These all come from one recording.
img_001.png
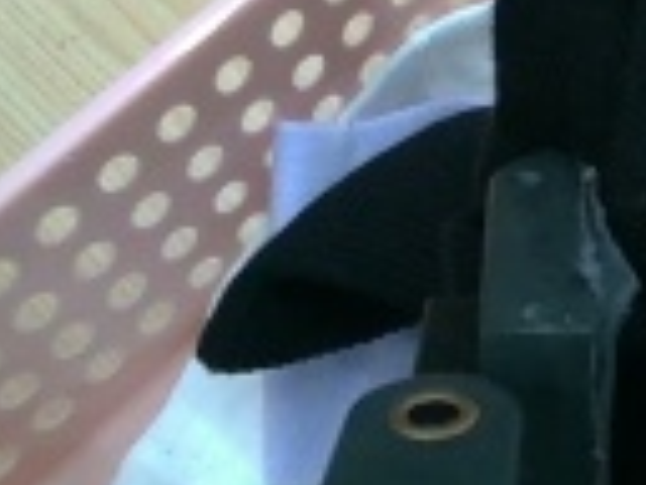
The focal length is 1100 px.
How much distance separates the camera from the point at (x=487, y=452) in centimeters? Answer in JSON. {"result_cm": 6.7}
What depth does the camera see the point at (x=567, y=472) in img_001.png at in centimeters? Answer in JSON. {"result_cm": 7.8}
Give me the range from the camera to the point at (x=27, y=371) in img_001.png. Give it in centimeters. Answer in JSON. {"result_cm": 24.9}
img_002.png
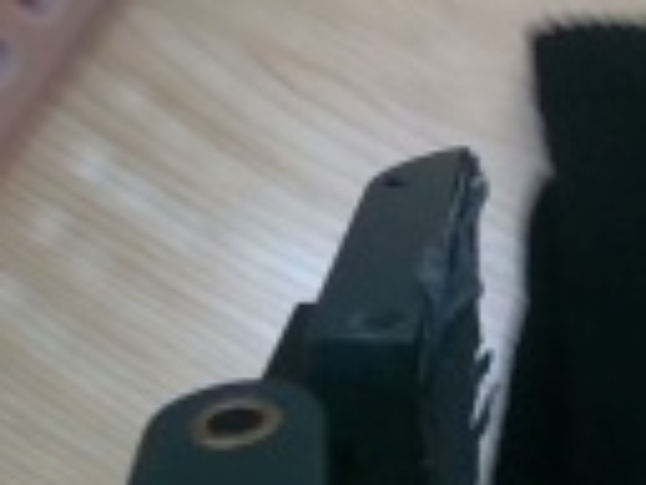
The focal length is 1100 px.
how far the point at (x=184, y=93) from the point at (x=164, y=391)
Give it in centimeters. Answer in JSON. {"result_cm": 6.1}
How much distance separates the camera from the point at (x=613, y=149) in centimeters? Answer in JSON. {"result_cm": 20.3}
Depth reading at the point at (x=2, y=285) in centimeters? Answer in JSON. {"result_cm": 22.3}
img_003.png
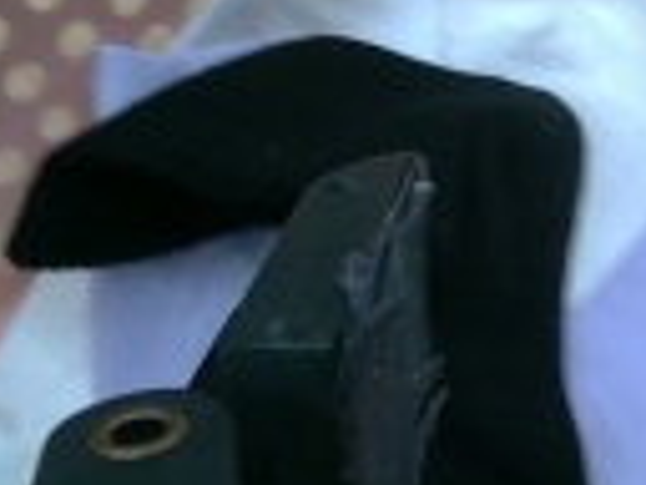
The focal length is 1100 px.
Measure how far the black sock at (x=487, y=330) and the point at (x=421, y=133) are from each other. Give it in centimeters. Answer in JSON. {"result_cm": 4.5}
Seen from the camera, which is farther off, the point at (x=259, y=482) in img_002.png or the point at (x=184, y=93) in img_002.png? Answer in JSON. {"result": "point at (x=184, y=93) in img_002.png"}
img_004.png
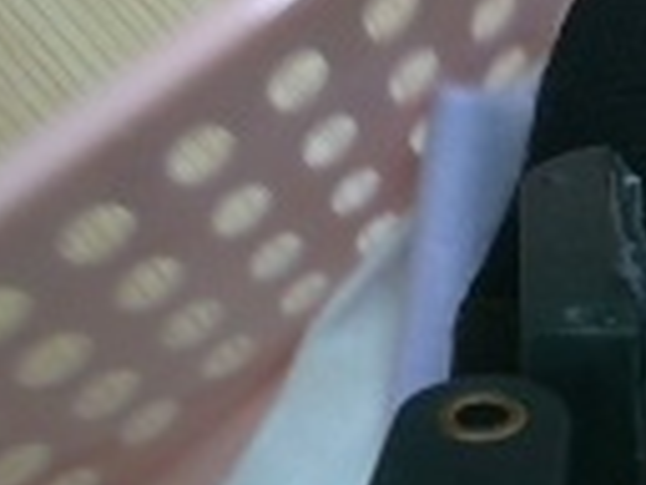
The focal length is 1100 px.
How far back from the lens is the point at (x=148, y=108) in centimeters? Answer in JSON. {"result_cm": 12.9}
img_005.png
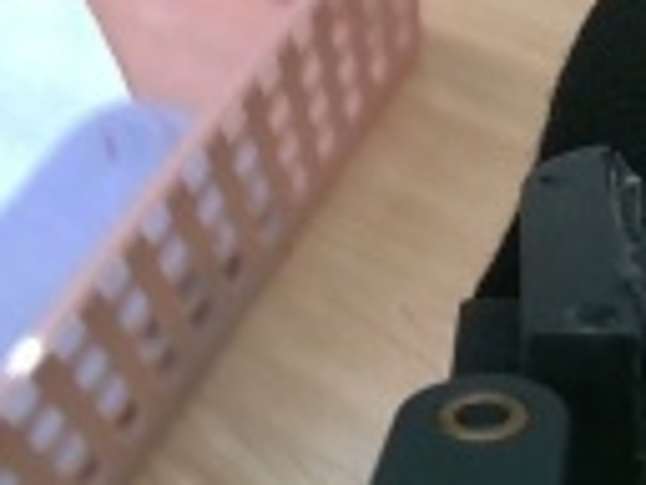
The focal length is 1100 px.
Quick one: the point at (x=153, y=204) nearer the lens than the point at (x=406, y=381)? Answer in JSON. {"result": true}
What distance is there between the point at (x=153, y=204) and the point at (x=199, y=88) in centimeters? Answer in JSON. {"result_cm": 12.0}
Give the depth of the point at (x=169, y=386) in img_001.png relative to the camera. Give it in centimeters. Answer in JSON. {"result_cm": 28.1}
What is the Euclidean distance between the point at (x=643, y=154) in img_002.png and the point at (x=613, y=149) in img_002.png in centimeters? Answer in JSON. {"result_cm": 0.6}
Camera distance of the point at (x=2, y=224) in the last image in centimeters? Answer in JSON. {"result_cm": 33.2}
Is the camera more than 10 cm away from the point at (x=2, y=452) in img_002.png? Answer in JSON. {"result": true}
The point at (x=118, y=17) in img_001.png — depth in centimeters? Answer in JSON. {"result_cm": 33.9}
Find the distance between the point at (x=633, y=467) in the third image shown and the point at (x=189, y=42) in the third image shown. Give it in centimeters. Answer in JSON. {"result_cm": 14.7}
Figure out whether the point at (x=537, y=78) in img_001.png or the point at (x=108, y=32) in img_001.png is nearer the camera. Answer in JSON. {"result": "point at (x=537, y=78) in img_001.png"}
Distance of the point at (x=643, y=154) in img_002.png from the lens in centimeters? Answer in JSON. {"result_cm": 20.2}
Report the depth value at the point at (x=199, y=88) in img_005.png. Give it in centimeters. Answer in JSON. {"result_cm": 35.4}
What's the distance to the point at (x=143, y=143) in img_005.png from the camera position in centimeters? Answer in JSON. {"result_cm": 33.6}
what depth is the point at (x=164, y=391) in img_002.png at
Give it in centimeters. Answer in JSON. {"result_cm": 20.7}
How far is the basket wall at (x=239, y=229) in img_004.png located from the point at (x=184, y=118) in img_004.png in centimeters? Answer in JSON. {"result_cm": 2.7}
